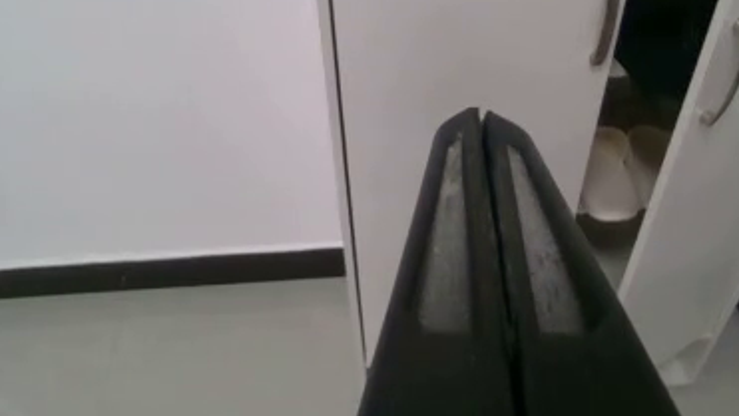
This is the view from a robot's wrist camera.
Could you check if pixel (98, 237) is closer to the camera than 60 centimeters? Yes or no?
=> No.
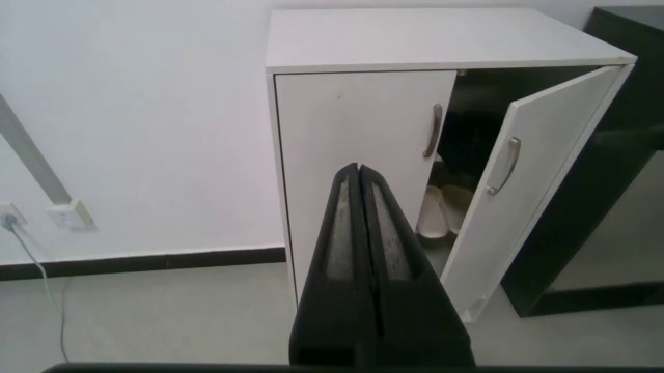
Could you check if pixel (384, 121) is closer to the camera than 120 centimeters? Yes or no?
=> Yes.
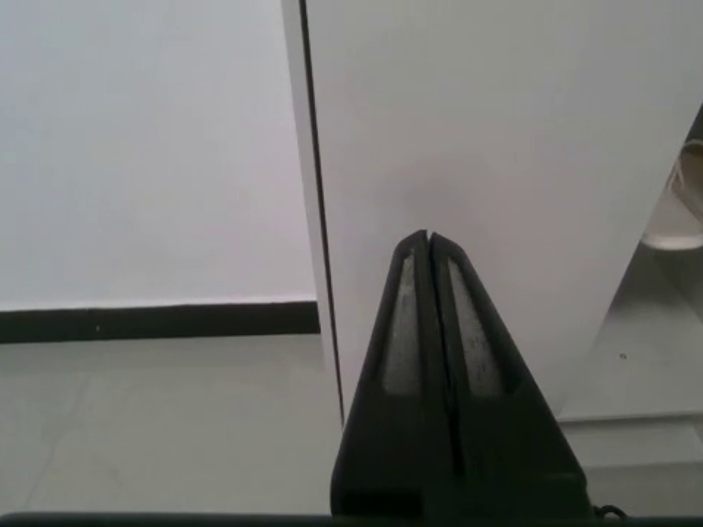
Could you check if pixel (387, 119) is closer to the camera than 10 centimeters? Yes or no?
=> No.
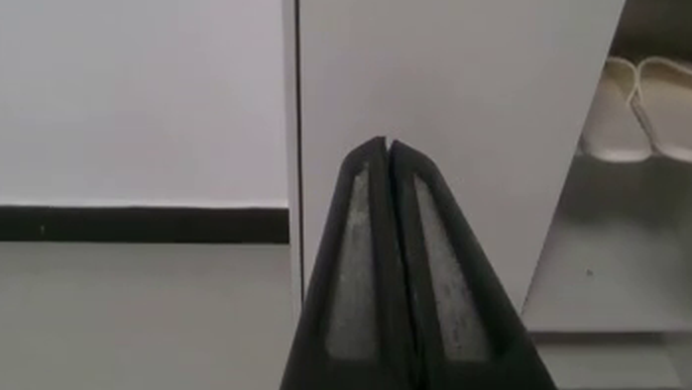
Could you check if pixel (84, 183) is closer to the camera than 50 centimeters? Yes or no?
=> No.
